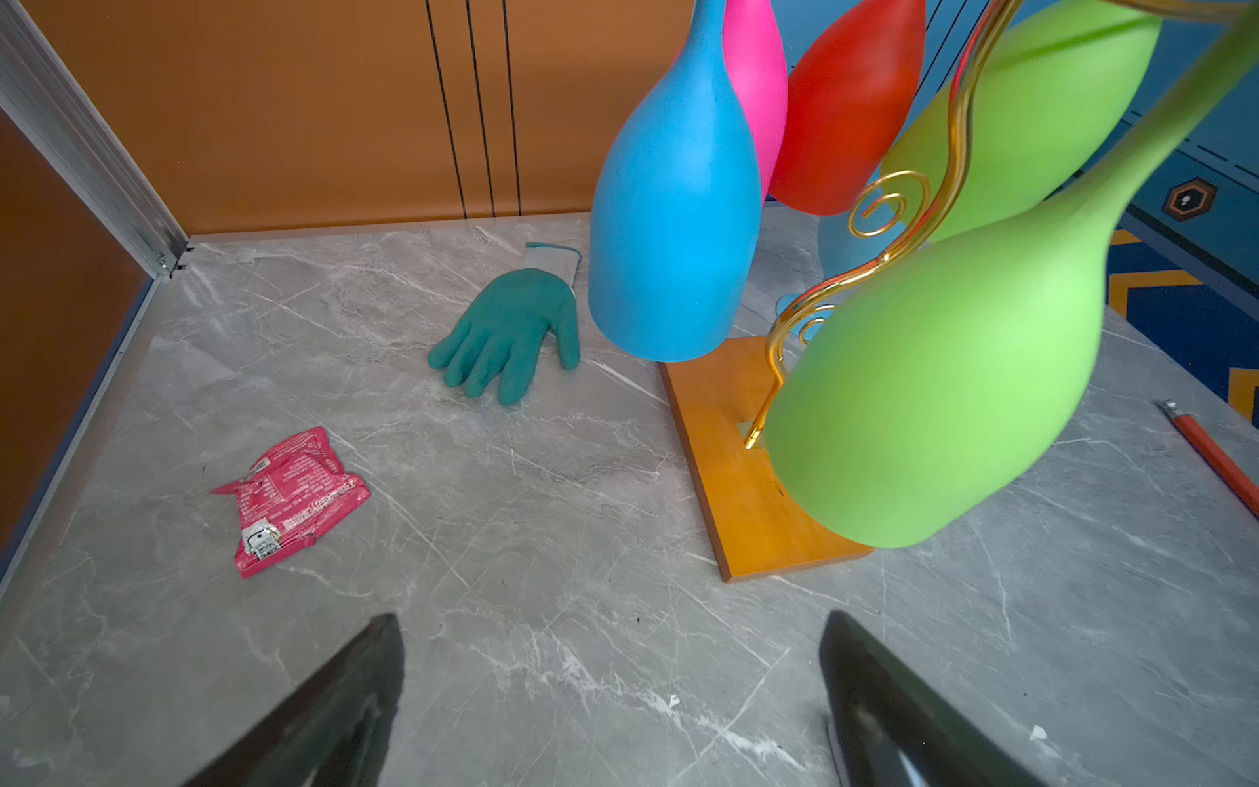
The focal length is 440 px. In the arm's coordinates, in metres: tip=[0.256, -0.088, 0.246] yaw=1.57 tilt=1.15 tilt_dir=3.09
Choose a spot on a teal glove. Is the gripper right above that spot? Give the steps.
Teal glove: pixel (526, 302)
Spot straight below the gripper: (572, 726)
Offset right in the image ~ -0.062 m
Offset up in the image ~ 0.332 m
Image right, in the arm's axes = (cos(yaw), sin(yaw)) = (cos(1.57), sin(1.57)) = (0.001, 1.000)
Image up, in the arm's axes = (-sin(yaw), cos(yaw)) = (-1.000, 0.001)
Move = offset right * image right + offset up * image up = -0.062 * (0.001, 1.000) + 0.332 * (-1.000, 0.001) = (-0.332, -0.062) m
New position = tip + move = (0.256, -0.088) + (-0.332, -0.062) = (-0.076, -0.150) m
Length of the move = sqrt((-0.332)**2 + (-0.062)**2) = 0.338 m
Lined up (within 0.02 m)? 0.338 >= 0.02, so no
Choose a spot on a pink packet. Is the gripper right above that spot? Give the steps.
Pink packet: pixel (299, 493)
Spot straight below the gripper: (572, 726)
Offset right in the image ~ -0.208 m
Offset up in the image ~ 0.132 m
Image right, in the arm's axes = (cos(yaw), sin(yaw)) = (cos(1.57), sin(1.57)) = (0.001, 1.000)
Image up, in the arm's axes = (-sin(yaw), cos(yaw)) = (-1.000, 0.001)
Move = offset right * image right + offset up * image up = -0.208 * (0.001, 1.000) + 0.132 * (-1.000, 0.001) = (-0.132, -0.208) m
New position = tip + move = (0.256, -0.088) + (-0.132, -0.208) = (0.124, -0.296) m
Length of the move = sqrt((-0.132)**2 + (-0.208)**2) = 0.246 m
Lined up (within 0.02 m)? 0.246 >= 0.02, so no
